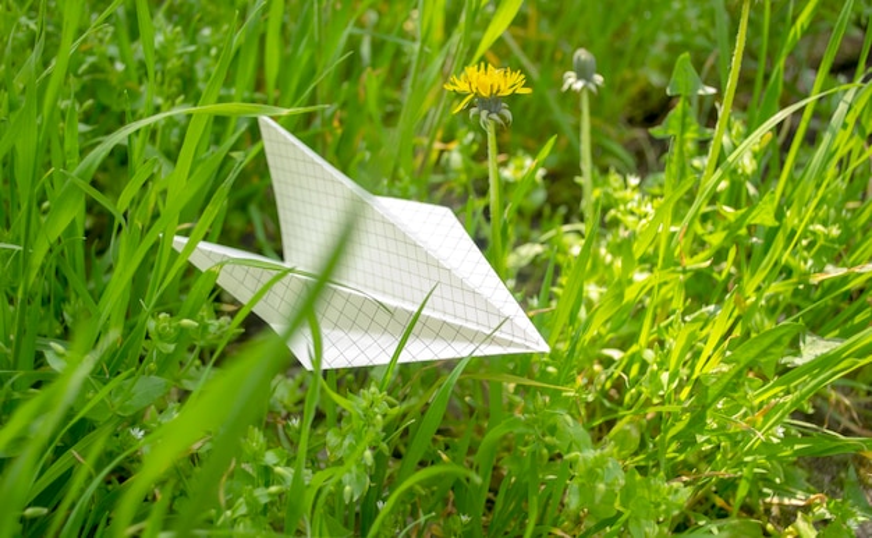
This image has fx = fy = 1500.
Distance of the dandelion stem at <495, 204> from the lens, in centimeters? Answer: Around 67 cm.
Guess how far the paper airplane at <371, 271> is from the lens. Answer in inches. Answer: Around 26 in.
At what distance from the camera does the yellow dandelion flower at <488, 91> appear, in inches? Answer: Around 26 in.
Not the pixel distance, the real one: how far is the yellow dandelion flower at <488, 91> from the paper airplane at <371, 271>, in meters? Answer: Around 0.09 m.
